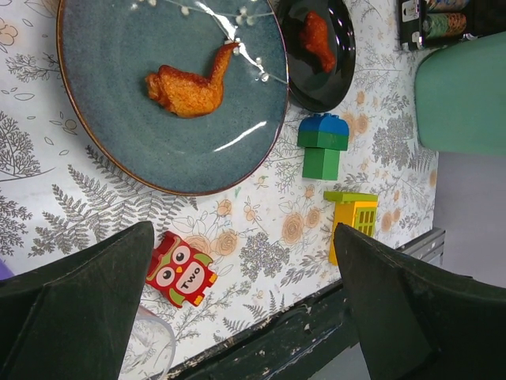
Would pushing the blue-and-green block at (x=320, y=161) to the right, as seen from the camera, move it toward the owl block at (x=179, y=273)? No
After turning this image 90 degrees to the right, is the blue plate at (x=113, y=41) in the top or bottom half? Top
